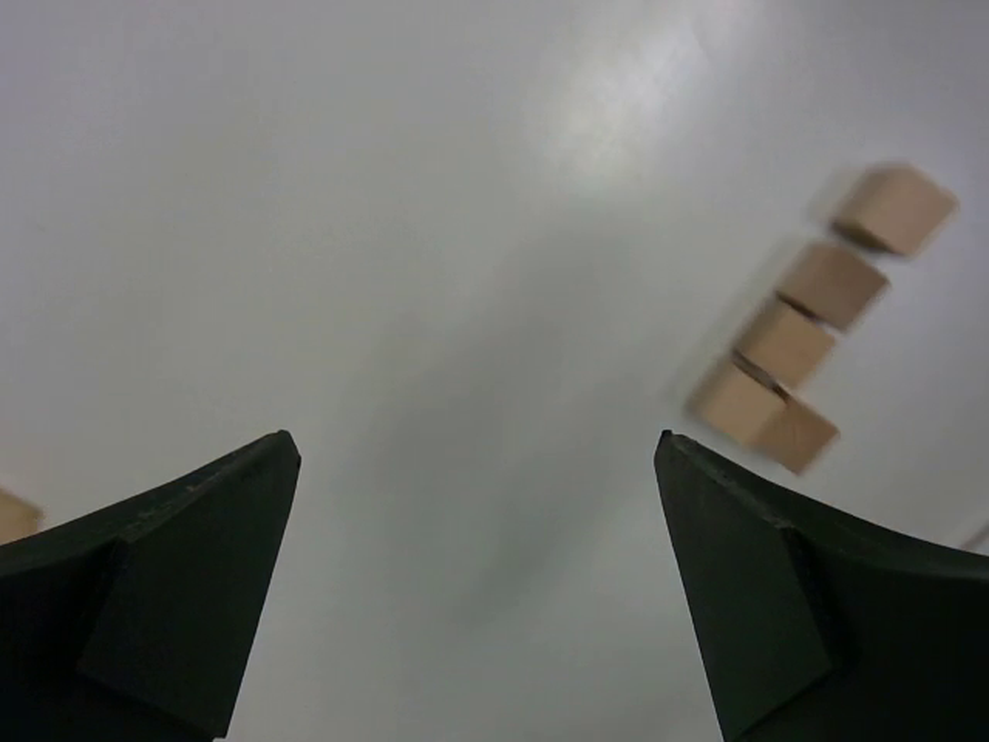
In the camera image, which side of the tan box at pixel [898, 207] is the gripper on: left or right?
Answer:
Left.
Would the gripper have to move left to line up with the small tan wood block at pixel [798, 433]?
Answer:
No.
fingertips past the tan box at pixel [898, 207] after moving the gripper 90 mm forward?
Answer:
No.
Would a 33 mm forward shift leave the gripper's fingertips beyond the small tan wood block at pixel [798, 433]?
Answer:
No.
